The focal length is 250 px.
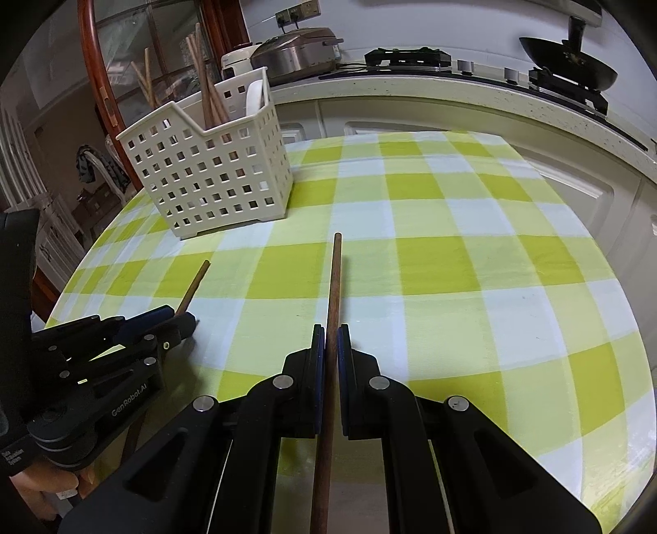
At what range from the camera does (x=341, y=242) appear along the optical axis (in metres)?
0.194

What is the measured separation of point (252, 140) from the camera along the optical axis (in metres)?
0.184

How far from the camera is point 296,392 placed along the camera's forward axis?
0.250ft

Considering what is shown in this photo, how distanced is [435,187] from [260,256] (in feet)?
0.630

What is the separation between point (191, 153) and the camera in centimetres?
18.6

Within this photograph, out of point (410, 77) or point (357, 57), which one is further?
point (357, 57)

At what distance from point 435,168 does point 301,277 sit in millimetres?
217

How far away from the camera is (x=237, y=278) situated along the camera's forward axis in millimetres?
203

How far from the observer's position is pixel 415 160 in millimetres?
294

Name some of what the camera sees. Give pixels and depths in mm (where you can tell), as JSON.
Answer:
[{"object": "rice cooker", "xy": [296, 54]}, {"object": "kitchen counter", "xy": [451, 88], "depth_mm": 314}, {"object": "chair", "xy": [95, 164]}, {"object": "black wok", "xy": [570, 69]}]

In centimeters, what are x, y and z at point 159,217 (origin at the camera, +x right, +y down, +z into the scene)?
(-27.3, -8.6, 33.3)

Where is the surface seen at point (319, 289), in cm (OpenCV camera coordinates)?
(-0.7, 1.3, 18.0)

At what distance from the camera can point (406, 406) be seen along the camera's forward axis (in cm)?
6.5

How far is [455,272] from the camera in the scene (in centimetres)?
16.8

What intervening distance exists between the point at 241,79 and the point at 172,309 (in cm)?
23.6

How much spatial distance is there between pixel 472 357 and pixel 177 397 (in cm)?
19.2

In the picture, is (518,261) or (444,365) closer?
(444,365)

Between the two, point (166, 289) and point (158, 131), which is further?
point (166, 289)
